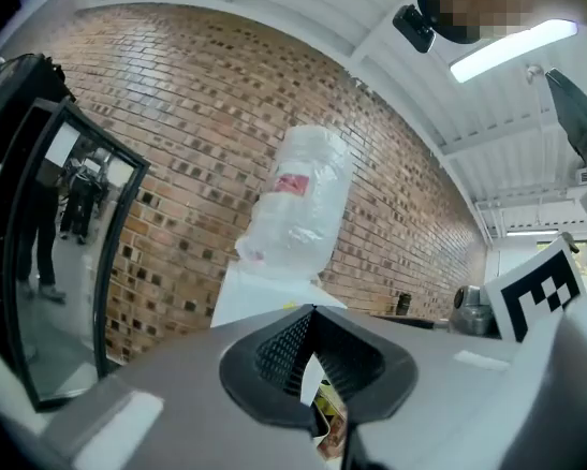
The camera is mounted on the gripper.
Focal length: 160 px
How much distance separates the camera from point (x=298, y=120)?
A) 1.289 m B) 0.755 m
B
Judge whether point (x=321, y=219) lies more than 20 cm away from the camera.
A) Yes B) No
A
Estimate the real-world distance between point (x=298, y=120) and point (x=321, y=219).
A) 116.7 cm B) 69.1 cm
B
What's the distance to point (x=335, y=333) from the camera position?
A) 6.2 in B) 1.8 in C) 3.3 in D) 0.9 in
C
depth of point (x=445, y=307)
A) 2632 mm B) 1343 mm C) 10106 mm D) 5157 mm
B
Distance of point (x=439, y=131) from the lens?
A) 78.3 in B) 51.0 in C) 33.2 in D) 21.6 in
B
